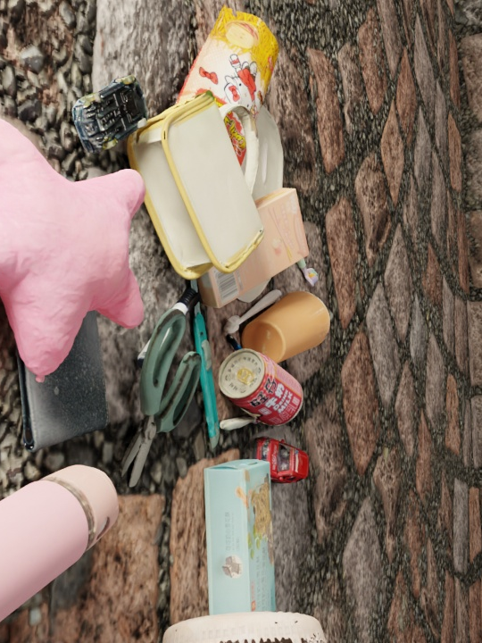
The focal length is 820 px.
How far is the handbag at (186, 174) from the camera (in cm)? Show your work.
Edges: (164, 110), (233, 272)
Physical size parallel to the image plane ≈ 17.9 cm
Apparent size = √((233 - 164)² + (272 - 110)²) = 176 px
Depth = focal length · physical size / apparent size = 820 · 17.9 / 176 = 83.4 cm
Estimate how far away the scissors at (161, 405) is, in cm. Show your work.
Edges: (169, 310), (134, 486)
Physical size parallel to the image plane ≈ 17.3 cm
Apparent size = √((169 - 134)² + (486 - 310)²) = 179 px
Depth = focal length · physical size / apparent size = 820 · 17.3 / 179 = 79.3 cm
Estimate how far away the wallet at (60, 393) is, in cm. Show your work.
Edges: (88, 312), (98, 430)
Physical size parallel to the image plane ≈ 9.5 cm
Apparent size = √((98 - 88)² + (430 - 312)²) = 118 px
Depth = focal length · physical size / apparent size = 820 · 9.5 / 118 = 66.0 cm
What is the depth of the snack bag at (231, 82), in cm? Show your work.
Edges: (275, 37), (236, 156)
Physical size parallel to the image plane ≈ 14.0 cm
Apparent size = √((275 - 236)² + (156 - 37)²) = 125 px
Depth = focal length · physical size / apparent size = 820 · 14.0 / 125 = 91.8 cm
